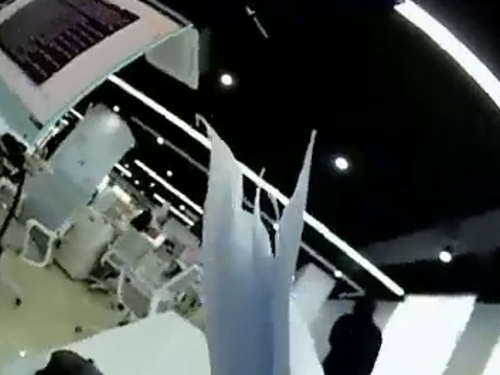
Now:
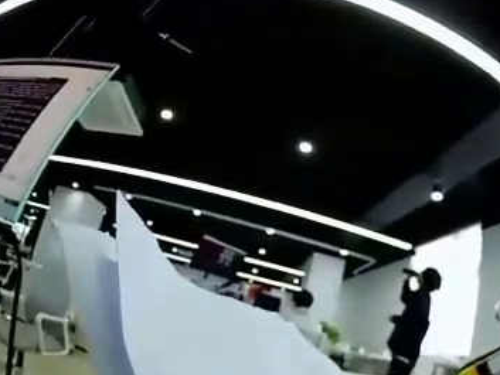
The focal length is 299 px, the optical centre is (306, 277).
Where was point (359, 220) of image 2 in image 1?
[363, 249]
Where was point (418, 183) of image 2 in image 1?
[432, 237]
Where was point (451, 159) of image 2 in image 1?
[471, 227]
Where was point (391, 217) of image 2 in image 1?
[394, 258]
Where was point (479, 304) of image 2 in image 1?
[446, 372]
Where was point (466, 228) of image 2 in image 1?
[461, 296]
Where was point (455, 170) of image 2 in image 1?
[472, 239]
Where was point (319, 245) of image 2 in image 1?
[317, 258]
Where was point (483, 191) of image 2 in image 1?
[490, 268]
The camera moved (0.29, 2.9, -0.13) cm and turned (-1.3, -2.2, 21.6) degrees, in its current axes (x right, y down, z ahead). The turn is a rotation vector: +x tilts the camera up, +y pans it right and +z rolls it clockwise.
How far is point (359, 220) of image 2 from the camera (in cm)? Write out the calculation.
Same point in image 1: (363, 249)
Lens distortion: small
Corrected for the turn = (363, 249) rotated by (1.3, 2.2, -21.6) degrees = (359, 221)
Parallax in y = 221 - 220 = 1 px, too small to triangulate
Depth by eye ≈ 463.1 cm
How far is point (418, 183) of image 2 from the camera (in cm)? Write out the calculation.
Same point in image 1: (432, 237)
Lens distortion: too large to triangulate
Depth by eye ≈ 338.4 cm
